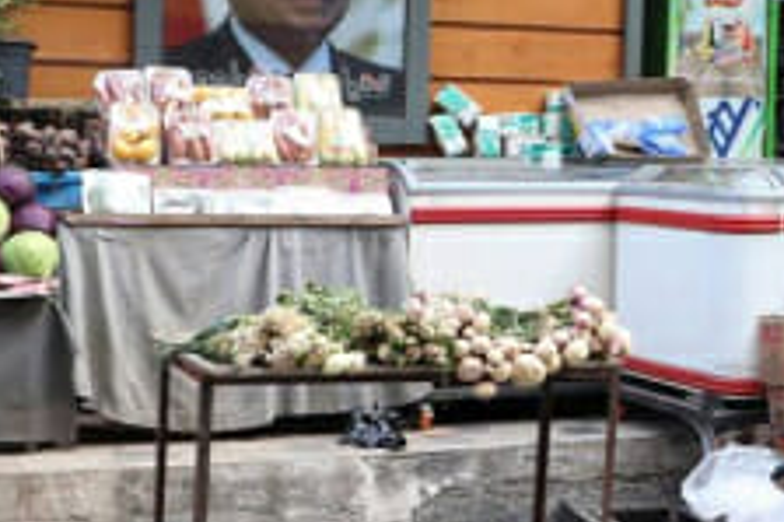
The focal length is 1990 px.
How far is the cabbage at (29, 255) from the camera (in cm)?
750.8
